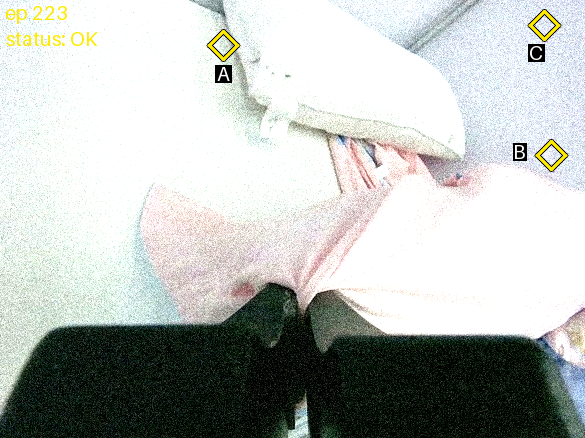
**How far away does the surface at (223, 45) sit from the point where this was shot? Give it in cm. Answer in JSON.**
{"answer_cm": 69.3}

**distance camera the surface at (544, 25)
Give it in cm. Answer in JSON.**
{"answer_cm": 79.3}

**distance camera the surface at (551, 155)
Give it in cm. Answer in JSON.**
{"answer_cm": 78.4}

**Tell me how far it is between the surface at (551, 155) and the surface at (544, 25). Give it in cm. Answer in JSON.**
{"answer_cm": 29.4}

